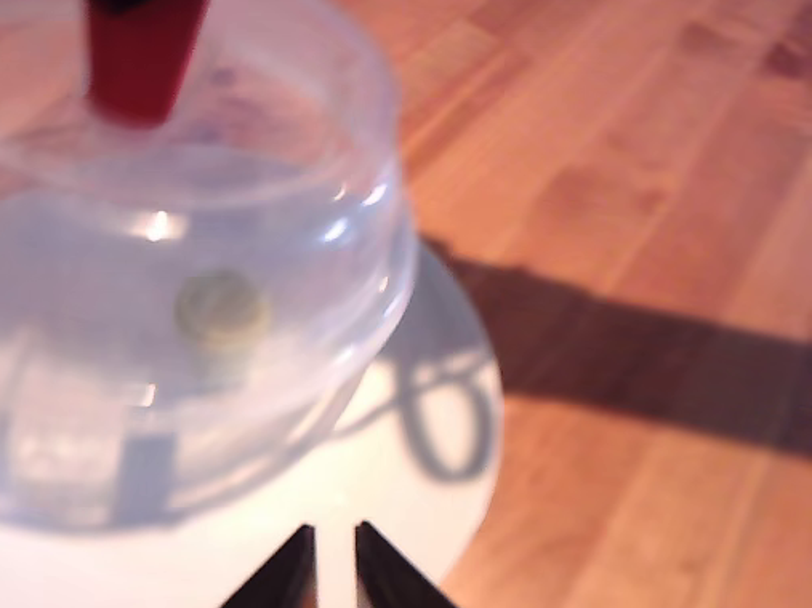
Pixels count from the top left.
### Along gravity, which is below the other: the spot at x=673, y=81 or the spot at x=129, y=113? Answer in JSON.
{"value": "spot at x=673, y=81"}

